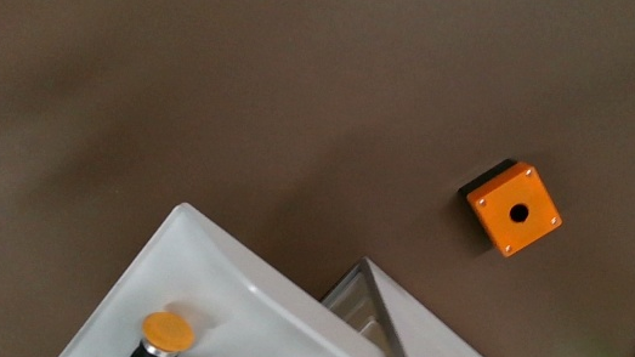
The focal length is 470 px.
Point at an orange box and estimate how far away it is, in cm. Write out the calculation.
Location: (515, 210)
Edge pixels: (496, 176), (535, 239)
Span in the image = √((535 - 496)² + (239 - 176)²) = 74 px
Physical span ≈ 8.4 cm
Depth = focal length · physical span / span in the image = 470 · 8.4 / 74 = 53.4 cm
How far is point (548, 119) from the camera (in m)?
0.547
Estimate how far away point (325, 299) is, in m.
0.599
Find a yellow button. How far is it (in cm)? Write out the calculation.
Location: (168, 332)
Edge pixels: (142, 332), (192, 332)
Span in the image = 192 - 142 = 50 px
Physical span ≈ 3.6 cm
Depth = focal length · physical span / span in the image = 470 · 3.6 / 50 = 33.8 cm
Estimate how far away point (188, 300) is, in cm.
36.1
